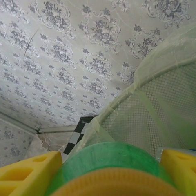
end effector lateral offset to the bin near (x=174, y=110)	0.09 m to the right.
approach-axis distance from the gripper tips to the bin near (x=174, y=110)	0.12 m.
